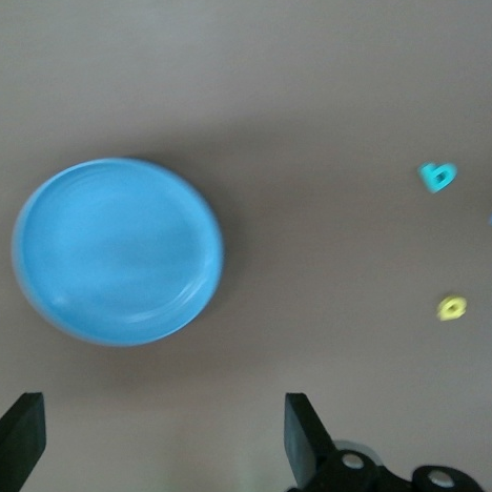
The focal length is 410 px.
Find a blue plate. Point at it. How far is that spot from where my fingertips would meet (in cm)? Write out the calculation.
Where the fingertips would meet: pixel (165, 401), depth ~ 16.4 cm
Blue plate: pixel (119, 243), depth ~ 41.1 cm
Forward = object depth - fingertip depth = 41.1 - 16.4 = 24.7 cm
Right of the fingertips ~ -6.2 cm
Down from the fingertips ~ -6.6 cm
Distance = sqrt(forward**2 + right**2 + down**2) = sqrt(24.7**2 + (-6.2)**2 + (-6.6)**2) = 26.3 cm
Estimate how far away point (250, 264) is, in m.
0.433
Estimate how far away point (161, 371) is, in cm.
48.1
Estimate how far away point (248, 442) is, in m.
0.532
